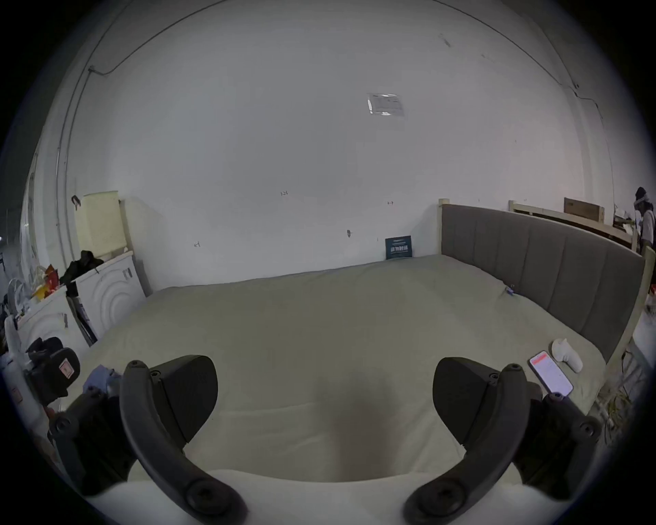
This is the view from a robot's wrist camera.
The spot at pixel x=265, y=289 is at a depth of 0.944 m.
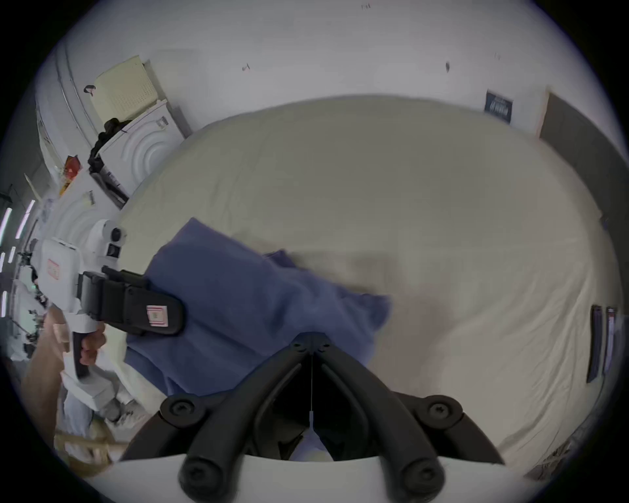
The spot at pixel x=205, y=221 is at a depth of 0.289 m.
